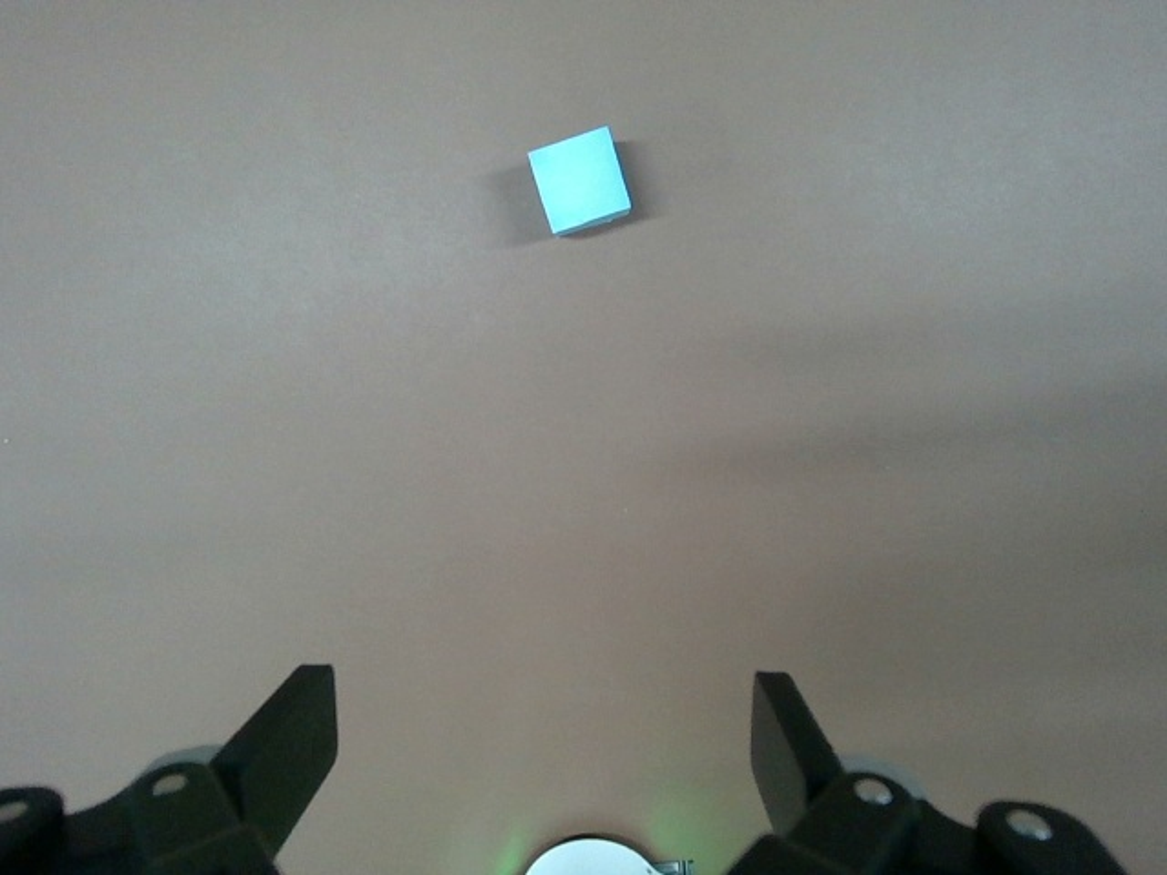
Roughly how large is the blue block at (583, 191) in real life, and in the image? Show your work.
True size ≈ 6.2 cm
Endpoints: (567, 140), (594, 225)
Size in the image = √((594 - 567)² + (225 - 140)²) = 89 px
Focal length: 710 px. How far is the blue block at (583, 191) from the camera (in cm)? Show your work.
Distance = focal length × true size / size in the image = 710 × 6.2 / 89 = 49.5 cm
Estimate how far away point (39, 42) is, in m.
0.54
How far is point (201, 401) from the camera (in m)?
0.60
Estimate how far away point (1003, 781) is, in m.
0.68
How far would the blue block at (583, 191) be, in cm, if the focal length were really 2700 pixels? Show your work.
Distance = focal length × true size / size in the image = 2700 × 6.2 / 89 = 188.1 cm
